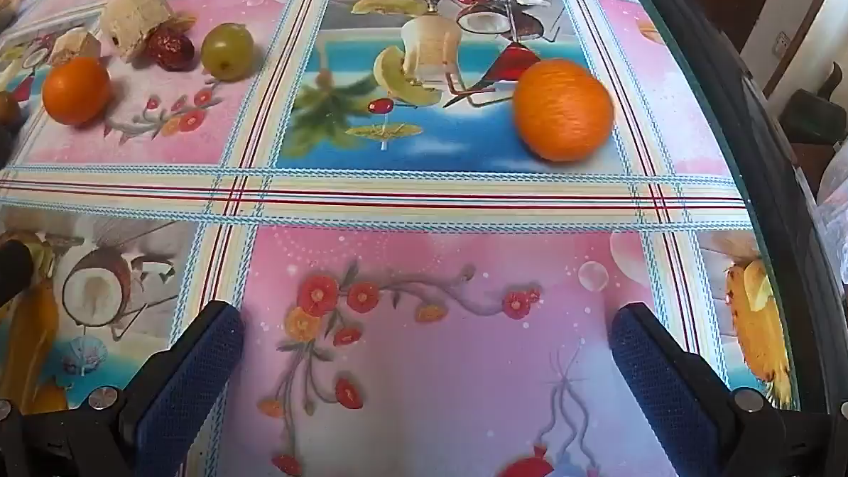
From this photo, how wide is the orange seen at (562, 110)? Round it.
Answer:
About 0.03m
